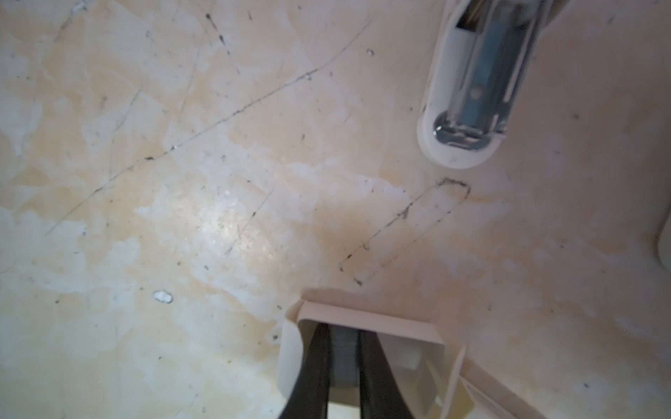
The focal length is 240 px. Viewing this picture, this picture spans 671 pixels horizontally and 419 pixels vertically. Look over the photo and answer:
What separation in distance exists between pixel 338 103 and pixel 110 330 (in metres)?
0.13

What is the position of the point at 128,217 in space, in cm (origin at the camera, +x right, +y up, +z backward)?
(-8.1, -0.3, -9.5)

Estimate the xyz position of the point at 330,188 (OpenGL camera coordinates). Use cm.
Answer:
(-0.2, 0.8, -9.0)

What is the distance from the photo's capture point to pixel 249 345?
104mm

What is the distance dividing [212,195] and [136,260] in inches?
1.64

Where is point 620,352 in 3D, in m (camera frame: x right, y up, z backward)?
(0.122, -0.057, -0.099)

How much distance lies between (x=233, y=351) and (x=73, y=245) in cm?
7.6

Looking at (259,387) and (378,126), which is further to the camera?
(259,387)

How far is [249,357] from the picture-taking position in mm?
105

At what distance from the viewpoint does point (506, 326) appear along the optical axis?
0.10 meters

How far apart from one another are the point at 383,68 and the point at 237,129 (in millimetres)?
56

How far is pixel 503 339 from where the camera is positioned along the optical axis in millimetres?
100

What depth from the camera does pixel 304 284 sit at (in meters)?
0.10

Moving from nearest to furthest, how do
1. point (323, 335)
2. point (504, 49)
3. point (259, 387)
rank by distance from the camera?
point (504, 49)
point (323, 335)
point (259, 387)

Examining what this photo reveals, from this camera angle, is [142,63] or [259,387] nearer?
[142,63]

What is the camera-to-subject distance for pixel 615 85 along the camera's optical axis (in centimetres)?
8.0

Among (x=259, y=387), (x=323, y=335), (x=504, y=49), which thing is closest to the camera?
(x=504, y=49)

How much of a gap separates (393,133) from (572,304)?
100mm

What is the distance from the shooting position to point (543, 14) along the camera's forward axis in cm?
6.3

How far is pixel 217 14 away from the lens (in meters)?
0.08

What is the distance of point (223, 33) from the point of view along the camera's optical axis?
8.1cm

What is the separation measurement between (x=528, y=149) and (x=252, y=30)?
10.6cm
